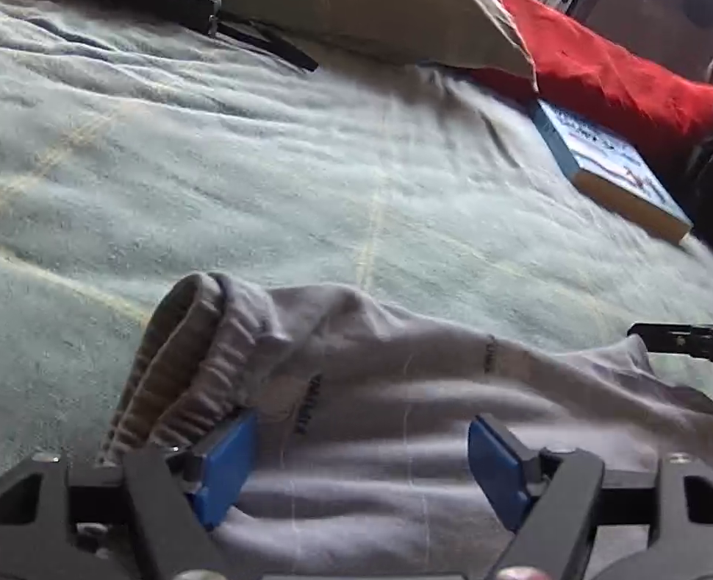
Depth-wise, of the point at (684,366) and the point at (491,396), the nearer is the point at (491,396).
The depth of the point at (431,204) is 360 mm.
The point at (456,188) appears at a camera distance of 405 mm.
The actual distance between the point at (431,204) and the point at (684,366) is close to 218 mm.
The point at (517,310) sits 299 mm from the camera.
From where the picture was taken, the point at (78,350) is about 158 mm away.
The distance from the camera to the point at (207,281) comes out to 145 mm.
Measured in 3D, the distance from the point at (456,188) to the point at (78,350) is 311 mm.
